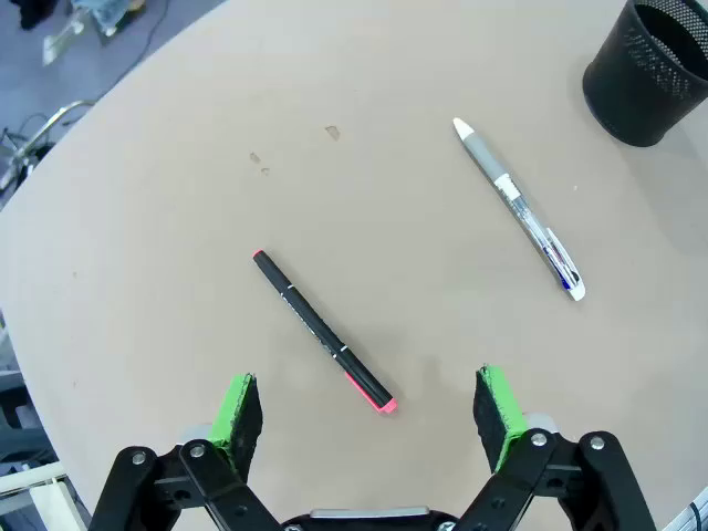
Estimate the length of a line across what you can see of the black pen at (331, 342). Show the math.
Actual span ≈ 13.2 cm
Edges: (253, 254), (391, 411)
Span in the image = √((391 − 253)² + (411 − 254)²) = 209 px
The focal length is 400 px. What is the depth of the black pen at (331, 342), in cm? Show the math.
Depth = focal length × actual span / span in the image = 400 × 13.2 / 209 = 25.3 cm
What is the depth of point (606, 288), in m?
0.227
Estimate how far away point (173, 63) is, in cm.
29.7
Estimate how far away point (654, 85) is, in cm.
16.9
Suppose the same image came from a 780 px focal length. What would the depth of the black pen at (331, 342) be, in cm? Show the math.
Depth = focal length × actual span / span in the image = 780 × 13.2 / 209 = 49.3 cm
